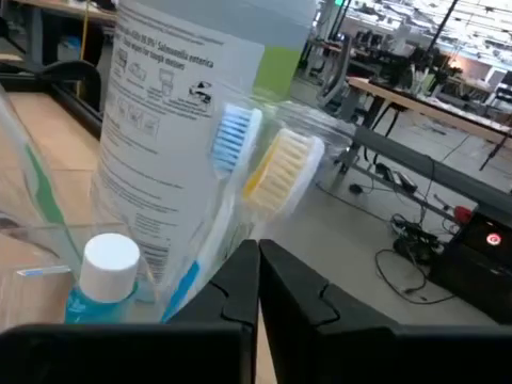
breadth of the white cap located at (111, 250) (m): 0.02
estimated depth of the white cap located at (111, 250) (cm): 14
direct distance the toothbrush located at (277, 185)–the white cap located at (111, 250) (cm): 7
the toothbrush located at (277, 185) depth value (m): 0.12
